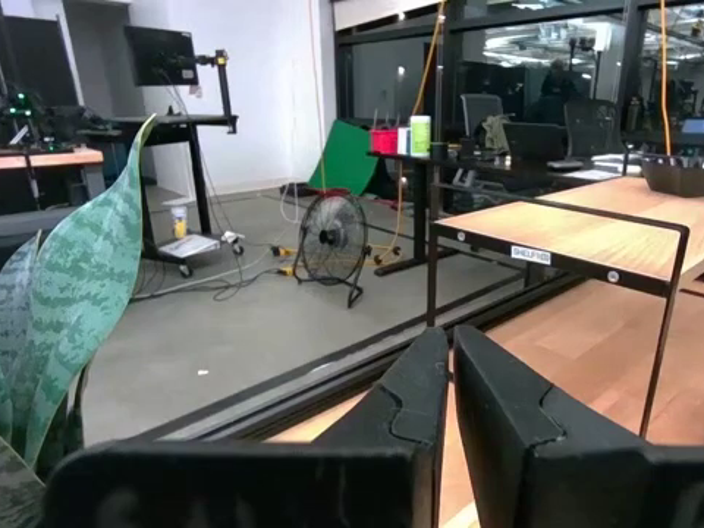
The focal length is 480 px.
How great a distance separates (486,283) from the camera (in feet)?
10.057

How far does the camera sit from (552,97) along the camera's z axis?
11.274ft

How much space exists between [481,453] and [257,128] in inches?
196.30

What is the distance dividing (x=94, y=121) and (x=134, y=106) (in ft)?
3.363

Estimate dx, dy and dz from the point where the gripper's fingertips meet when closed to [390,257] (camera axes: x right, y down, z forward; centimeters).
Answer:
(28.8, -7.1, 357.5)

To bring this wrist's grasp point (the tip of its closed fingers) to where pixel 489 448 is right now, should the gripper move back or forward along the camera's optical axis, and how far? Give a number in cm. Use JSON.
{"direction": "back", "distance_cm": 3.7}

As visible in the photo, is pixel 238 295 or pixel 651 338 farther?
pixel 238 295

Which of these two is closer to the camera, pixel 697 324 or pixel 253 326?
pixel 697 324

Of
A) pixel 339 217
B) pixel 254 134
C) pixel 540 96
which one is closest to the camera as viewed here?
pixel 339 217

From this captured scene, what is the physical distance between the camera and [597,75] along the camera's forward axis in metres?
3.234

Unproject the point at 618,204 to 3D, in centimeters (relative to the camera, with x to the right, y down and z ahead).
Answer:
(27.2, -6.1, 45.9)

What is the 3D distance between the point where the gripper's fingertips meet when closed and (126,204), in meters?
0.148

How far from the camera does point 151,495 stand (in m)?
0.036

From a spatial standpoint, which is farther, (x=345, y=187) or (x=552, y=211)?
(x=345, y=187)

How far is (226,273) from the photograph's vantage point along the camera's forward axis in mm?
3472

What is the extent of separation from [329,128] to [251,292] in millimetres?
2480

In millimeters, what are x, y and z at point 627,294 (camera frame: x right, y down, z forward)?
(378, 41, 614)

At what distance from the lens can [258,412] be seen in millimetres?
389

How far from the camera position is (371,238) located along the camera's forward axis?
4147mm

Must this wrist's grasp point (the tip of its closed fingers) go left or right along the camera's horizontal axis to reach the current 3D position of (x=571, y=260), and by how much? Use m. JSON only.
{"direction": "right", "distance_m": 0.131}

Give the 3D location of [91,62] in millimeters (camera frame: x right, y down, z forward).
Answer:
(-2076, -1621, 4041)

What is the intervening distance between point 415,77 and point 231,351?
9.677 feet

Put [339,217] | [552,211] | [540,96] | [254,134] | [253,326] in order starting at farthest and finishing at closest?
[254,134] → [540,96] → [339,217] → [253,326] → [552,211]

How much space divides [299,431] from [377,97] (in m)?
4.421

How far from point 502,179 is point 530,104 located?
1522mm

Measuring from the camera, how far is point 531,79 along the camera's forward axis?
3.503m

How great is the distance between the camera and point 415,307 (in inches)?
109.74
